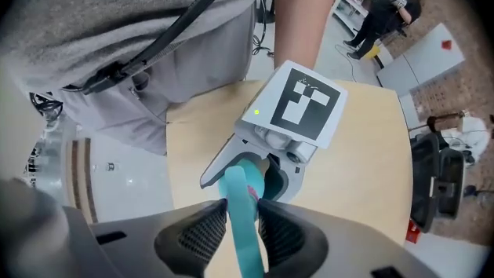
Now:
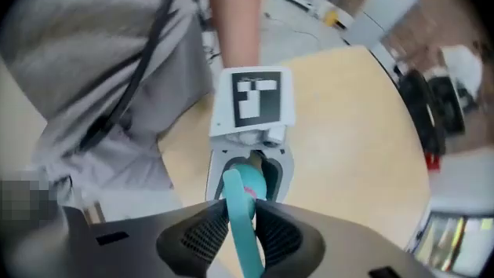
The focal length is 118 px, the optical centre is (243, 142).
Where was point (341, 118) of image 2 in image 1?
[352, 159]
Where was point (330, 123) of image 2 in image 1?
[341, 159]
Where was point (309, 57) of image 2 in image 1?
[346, 87]
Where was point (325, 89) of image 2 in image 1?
[349, 124]
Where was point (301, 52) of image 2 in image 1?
[336, 76]
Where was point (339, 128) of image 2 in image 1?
[347, 167]
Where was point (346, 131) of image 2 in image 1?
[352, 173]
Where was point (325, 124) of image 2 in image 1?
[335, 158]
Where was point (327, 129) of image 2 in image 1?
[336, 163]
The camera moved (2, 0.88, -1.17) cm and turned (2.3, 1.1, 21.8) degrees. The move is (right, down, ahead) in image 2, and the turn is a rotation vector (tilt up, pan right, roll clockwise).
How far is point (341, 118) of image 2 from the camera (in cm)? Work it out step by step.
Same point in image 1: (352, 159)
Lens distortion: too large to triangulate
Depth by eye ≈ 29.2 cm
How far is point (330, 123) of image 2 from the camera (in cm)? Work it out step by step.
Same point in image 1: (341, 159)
Lens distortion: too large to triangulate
Depth by eye ≈ 29.2 cm
